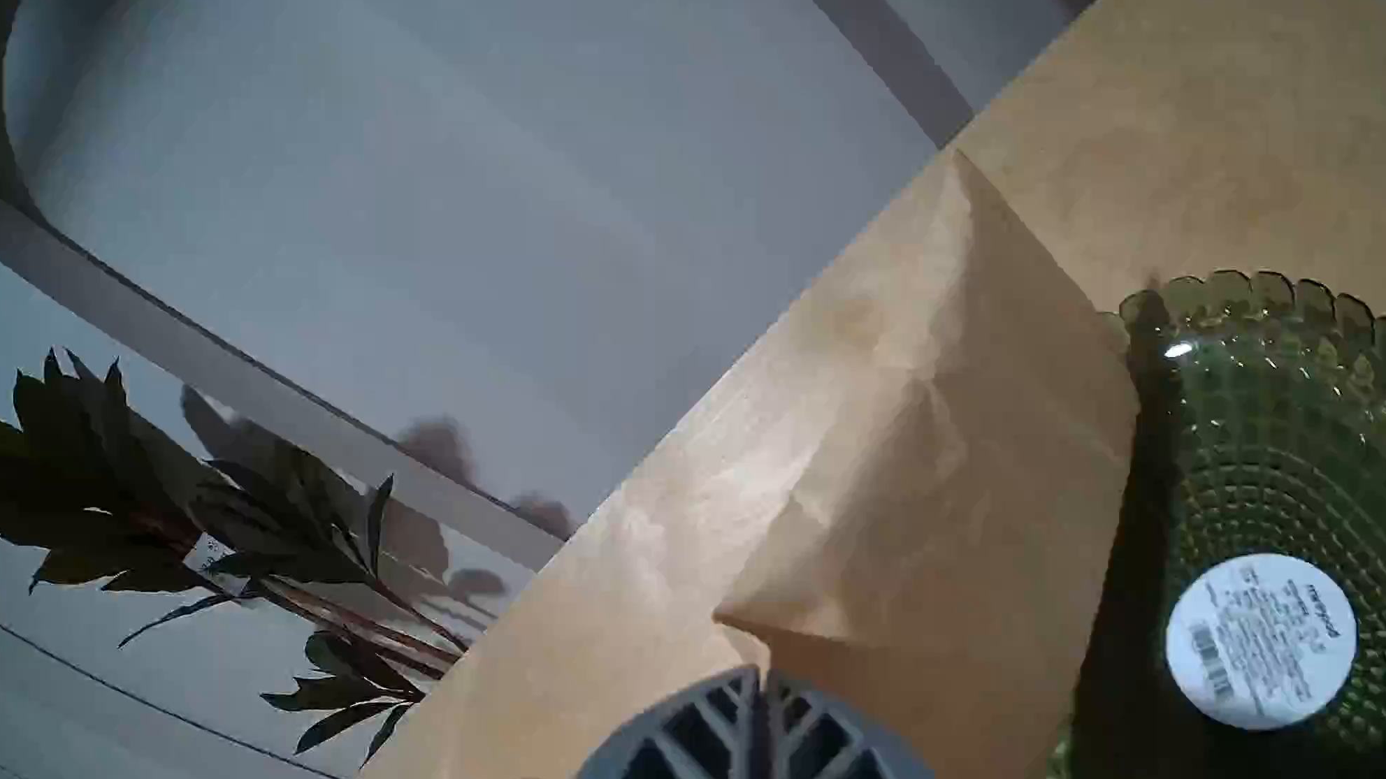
- Planning a pinch grasp: is the small white label near 1260,641 narrower than the 70 mm finger gap? (yes/no)
- yes
- How far into the scene is the small white label near 1260,641, counting from the camera (mm)?
- roughly 153 mm
